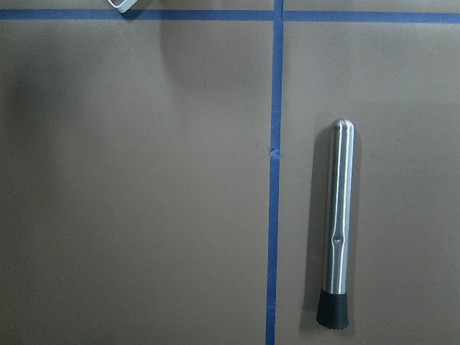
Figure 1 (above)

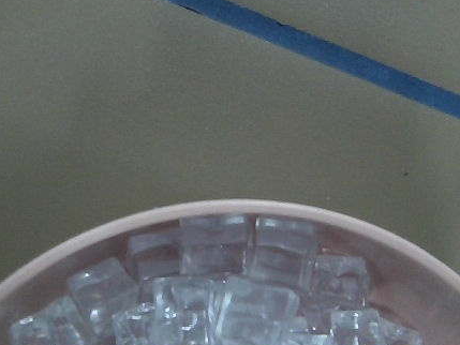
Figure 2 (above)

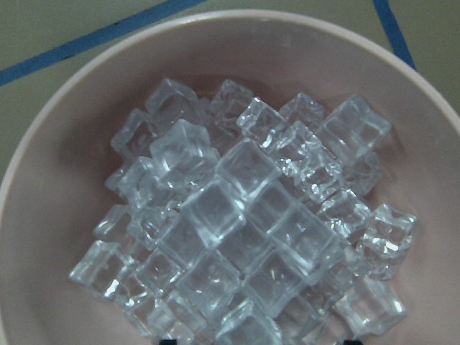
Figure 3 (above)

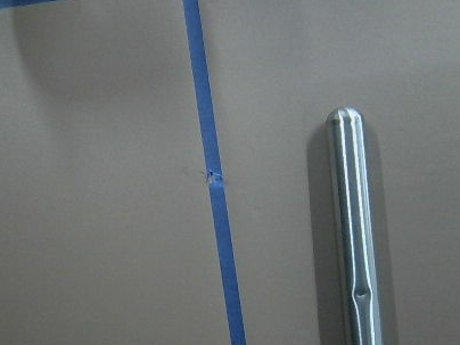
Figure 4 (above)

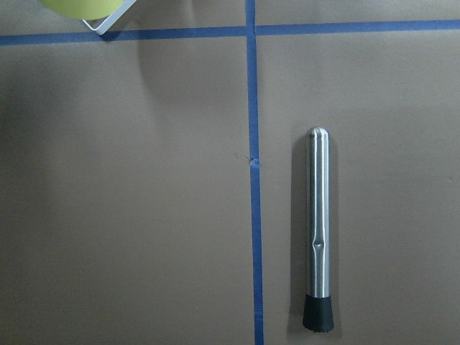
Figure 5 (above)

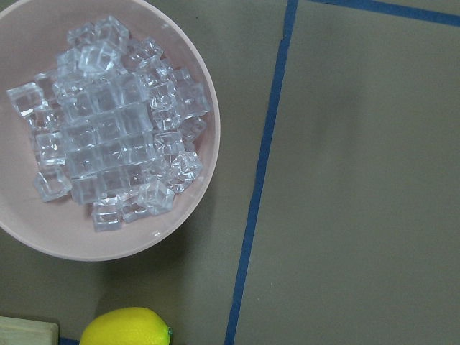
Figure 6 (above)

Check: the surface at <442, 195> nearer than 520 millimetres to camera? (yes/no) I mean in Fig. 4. yes
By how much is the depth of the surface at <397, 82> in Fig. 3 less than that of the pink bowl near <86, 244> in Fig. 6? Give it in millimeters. 146 millimetres
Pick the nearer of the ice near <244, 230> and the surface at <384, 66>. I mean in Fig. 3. the surface at <384, 66>
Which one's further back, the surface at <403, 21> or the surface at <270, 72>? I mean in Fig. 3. the surface at <403, 21>
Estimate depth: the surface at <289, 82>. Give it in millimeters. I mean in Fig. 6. 329 millimetres
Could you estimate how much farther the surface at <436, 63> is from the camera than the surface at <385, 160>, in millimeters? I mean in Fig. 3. 48 millimetres
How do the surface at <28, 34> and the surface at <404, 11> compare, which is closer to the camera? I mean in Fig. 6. the surface at <28, 34>
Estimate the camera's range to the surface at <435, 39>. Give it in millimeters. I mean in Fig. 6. 320 millimetres
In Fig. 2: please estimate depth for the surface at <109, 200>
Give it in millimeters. 227 millimetres
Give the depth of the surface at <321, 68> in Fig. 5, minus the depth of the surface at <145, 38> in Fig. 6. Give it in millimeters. 62 millimetres
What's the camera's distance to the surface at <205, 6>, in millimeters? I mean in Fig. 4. 353 millimetres
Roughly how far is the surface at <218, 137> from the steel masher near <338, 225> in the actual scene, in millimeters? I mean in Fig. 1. 150 millimetres
